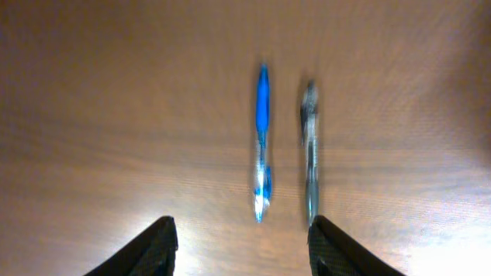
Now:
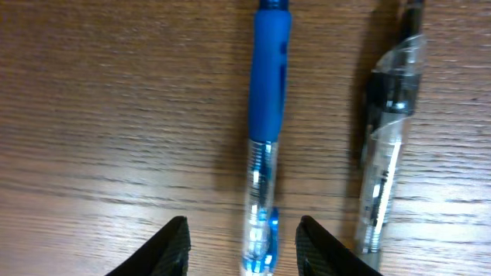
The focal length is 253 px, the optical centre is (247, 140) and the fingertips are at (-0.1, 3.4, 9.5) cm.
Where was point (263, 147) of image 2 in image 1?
[261, 133]
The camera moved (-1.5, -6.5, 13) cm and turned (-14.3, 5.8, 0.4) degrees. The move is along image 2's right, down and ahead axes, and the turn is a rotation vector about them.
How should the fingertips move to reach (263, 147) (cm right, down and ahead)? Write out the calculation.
In image 1: (261, 133)
Lens distortion: small
Corrected for the turn = (261, 133) rotated by (14.3, -5.8, -0.4) degrees = (235, 68)
Shift in y = 68 - 147 = -79 px
Pixels from centre = 68 - 140 = -72 px
Depth = (focal length * move down - pixels from centre * move ahead) / shift = (253 * (-6.5) - (-72) * 13) / (-79) = (-1644.5 - (-936)) / (-79) = -708.5 / (-79) = 9.0 cm
Right of the camera = (x - centre x) * depth / focal length = (263 - 247) * 9.0 / 253 = 0.6 cm
Down from the camera = (y - centre y) * depth / focal length = (147 - 140) * 9.0 / 253 = 0.2 cm
From the fingertips = (right, down, depth) - fingertips = (0.6, 0.2, 9.0) - (-0.1, 3.4, 9.5) = (0.7, -3.2, -0.5) cm
Would closing now pinch that exact spot? no
